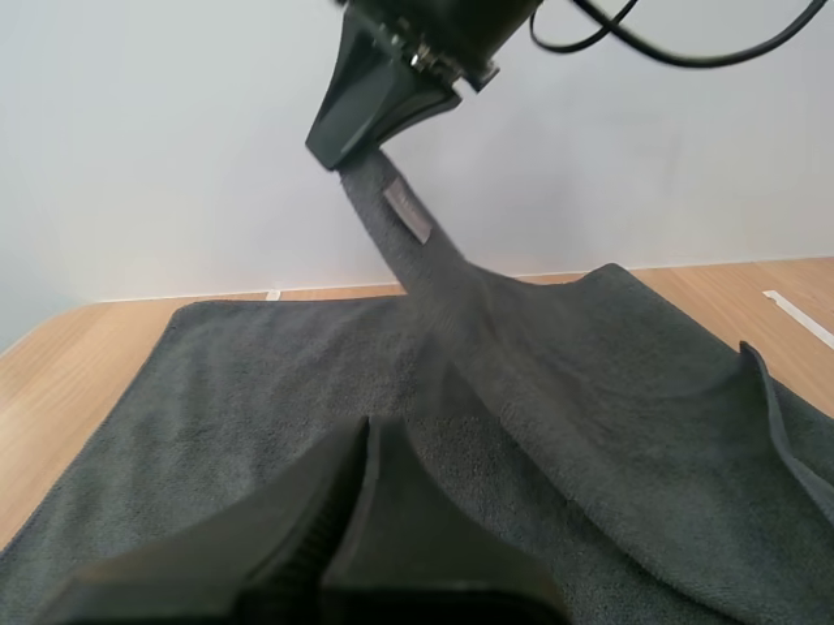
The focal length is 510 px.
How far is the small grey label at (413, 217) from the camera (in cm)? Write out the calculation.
Actual size: about 3.2 cm
Edges: (390, 185), (428, 237)
Size in the image = sqrt((428 - 390)^2 + (237 - 185)^2) = 64 px
Distance = focal length * actual size / size in the image = 510 * 3.2 / 64 = 25.5 cm
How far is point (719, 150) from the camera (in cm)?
43.5
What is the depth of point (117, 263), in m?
0.48
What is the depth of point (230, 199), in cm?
45.0
